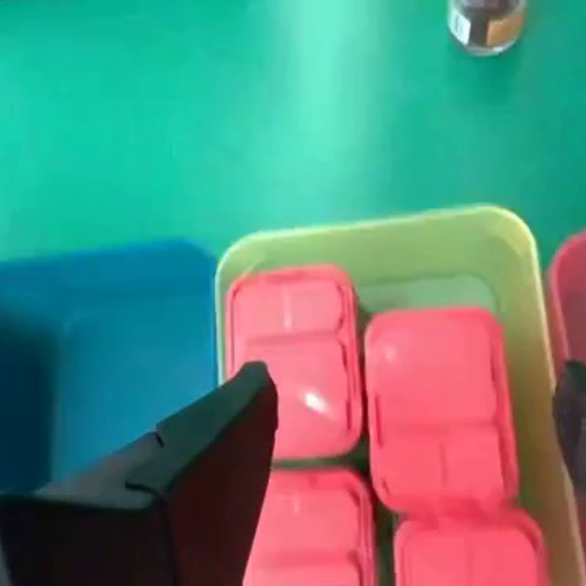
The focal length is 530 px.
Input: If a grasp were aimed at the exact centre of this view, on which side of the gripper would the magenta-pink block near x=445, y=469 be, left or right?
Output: right
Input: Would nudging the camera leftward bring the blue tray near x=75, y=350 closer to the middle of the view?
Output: yes
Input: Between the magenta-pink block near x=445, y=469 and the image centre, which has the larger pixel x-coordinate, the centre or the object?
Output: the object
